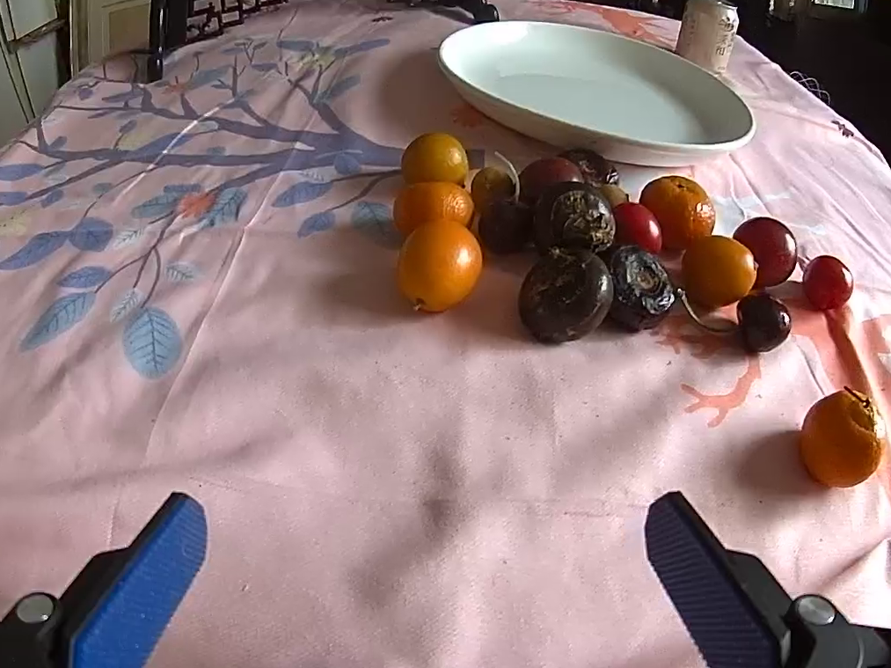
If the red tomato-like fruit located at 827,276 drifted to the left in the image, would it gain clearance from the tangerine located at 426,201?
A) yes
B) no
B
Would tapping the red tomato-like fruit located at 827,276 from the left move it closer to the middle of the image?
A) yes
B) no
B
